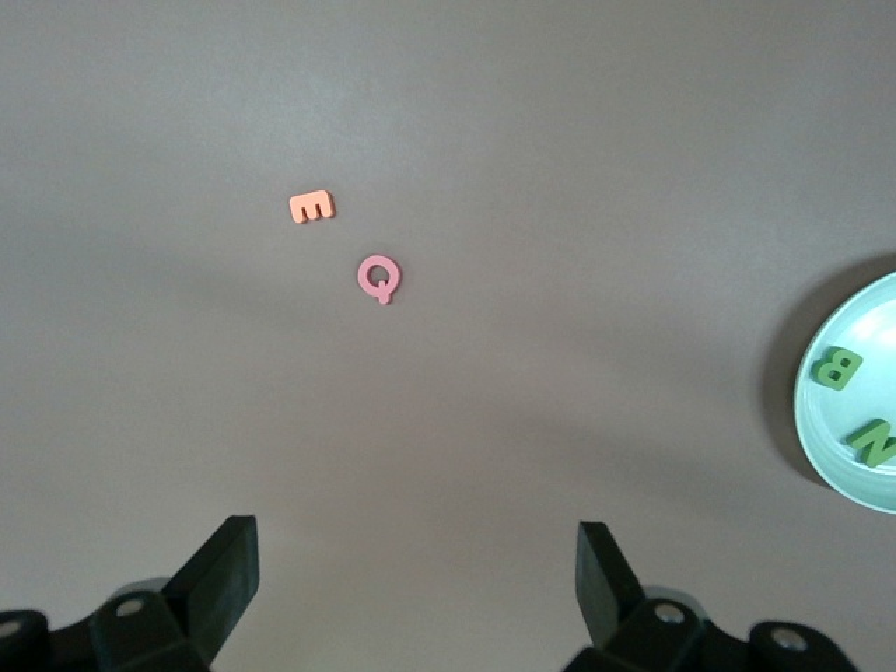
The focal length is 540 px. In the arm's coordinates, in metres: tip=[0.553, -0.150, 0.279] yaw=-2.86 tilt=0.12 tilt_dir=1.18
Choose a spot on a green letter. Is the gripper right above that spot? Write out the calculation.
Green letter: pixel (842, 363)
Where the gripper would land: (466, 353)
Gap right in the image ≈ 0.289 m
Gap up in the image ≈ -0.005 m
Image right, in the arm's axes = (cos(yaw), sin(yaw)) = (cos(-2.86), sin(-2.86)) = (-0.961, -0.278)
Image up, in the arm's axes = (-sin(yaw), cos(yaw)) = (0.278, -0.961)
Move = gap right * image right + gap up * image up = 0.289 * (-0.961, -0.278) + (-0.005) * (0.278, -0.961) = (-0.279, -0.076) m
New position = tip + move = (0.553, -0.150) + (-0.279, -0.076) = (0.274, -0.226) m
Distance to move = sqrt((-0.279)^2 + (-0.076)^2) = 0.289 m
Lined up (within 0.02 m)? 0.289 >= 0.02, so no
